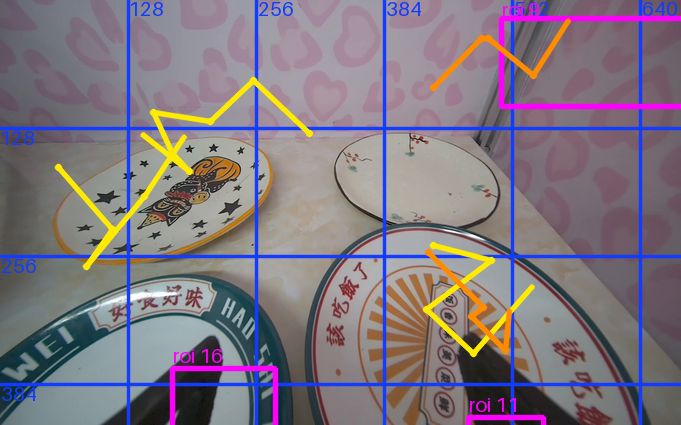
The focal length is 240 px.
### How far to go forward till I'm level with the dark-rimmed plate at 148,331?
Approximately 6.2 centimetres

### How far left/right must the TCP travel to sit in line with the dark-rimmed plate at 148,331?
Left: 14.1 centimetres

